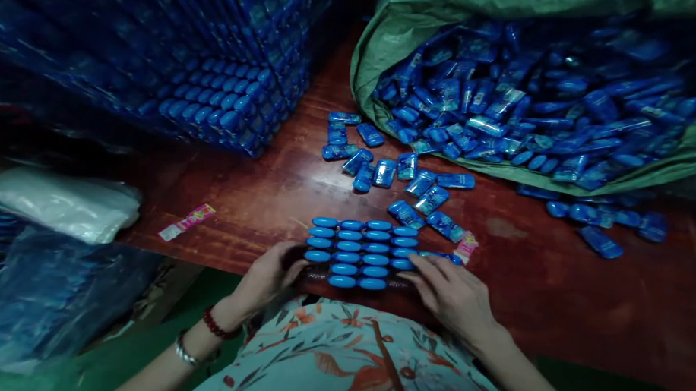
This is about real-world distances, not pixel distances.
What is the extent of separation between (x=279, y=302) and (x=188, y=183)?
325mm

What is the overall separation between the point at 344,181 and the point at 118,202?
14.61 inches

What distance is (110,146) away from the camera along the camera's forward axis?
0.41 metres

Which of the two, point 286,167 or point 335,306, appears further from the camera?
point 286,167

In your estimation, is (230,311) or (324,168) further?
(324,168)

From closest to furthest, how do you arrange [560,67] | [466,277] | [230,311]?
[466,277] < [230,311] < [560,67]

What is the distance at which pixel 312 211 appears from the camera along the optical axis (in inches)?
17.04

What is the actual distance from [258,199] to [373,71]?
353 mm

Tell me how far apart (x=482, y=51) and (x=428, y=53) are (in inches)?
3.53

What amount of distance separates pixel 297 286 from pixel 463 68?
0.57m

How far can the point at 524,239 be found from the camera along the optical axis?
424 millimetres

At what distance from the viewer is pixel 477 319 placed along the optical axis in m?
0.28

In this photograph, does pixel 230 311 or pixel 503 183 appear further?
pixel 503 183

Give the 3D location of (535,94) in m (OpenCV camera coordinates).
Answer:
(0.332, -0.238, 0.398)

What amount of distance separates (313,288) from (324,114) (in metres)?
0.44

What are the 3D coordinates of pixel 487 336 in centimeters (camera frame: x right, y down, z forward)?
(15.4, 20.5, 28.3)

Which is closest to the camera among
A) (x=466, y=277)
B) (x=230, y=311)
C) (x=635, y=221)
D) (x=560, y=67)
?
(x=466, y=277)

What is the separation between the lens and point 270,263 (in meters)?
0.32

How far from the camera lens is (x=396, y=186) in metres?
0.45

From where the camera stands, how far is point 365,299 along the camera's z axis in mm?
386

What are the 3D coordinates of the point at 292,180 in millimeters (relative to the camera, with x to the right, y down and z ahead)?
(-106, -38, 451)

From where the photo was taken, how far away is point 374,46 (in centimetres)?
34.1

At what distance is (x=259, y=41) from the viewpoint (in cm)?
32.4
